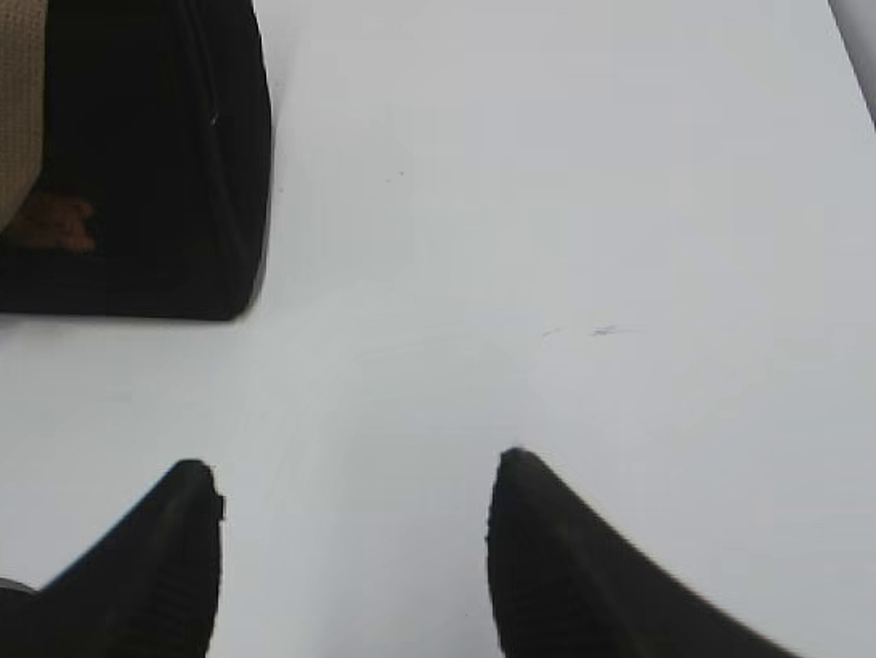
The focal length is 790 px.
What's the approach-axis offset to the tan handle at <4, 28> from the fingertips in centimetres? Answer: 19.2cm.
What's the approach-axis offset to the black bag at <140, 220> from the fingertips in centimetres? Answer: 23.2cm.
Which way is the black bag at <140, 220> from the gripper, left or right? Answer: Left.
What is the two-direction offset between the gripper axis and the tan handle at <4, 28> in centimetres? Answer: Left: 11.5cm, up: 6.3cm.
